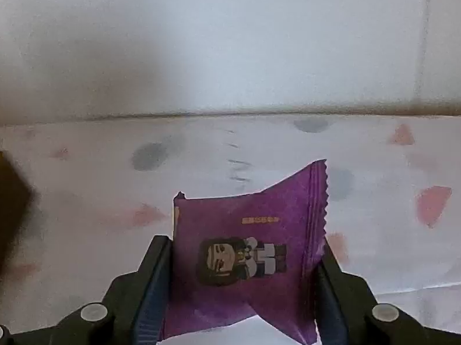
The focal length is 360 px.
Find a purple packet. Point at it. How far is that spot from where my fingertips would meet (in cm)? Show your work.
Where the fingertips would meet: at (243, 245), depth ≈ 12.9 cm
Purple packet: at (247, 255), depth ≈ 10.3 cm
Ahead = object depth − fingertip depth = 10.3 − 12.9 = -2.6 cm
Right of the fingertips ≈ 0.1 cm
Down from the fingertips ≈ -0.4 cm
Total distance = √(ahead² + right² + down²) = √((-2.6)² + 0.1² + (-0.4)²) = 2.6 cm
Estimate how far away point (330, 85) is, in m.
0.32
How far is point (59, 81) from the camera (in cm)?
36.6
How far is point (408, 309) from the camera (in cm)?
17.5
